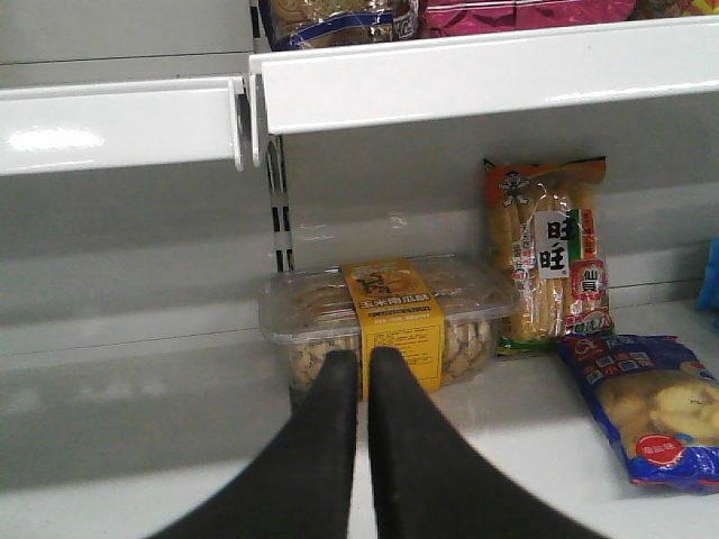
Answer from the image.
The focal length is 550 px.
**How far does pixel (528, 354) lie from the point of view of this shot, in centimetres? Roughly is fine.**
~58 cm

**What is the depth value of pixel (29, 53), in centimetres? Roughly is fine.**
~52 cm

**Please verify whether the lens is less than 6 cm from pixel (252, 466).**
Nope

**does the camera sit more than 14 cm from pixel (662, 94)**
Yep

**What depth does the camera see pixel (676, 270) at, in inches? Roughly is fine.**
~27 in

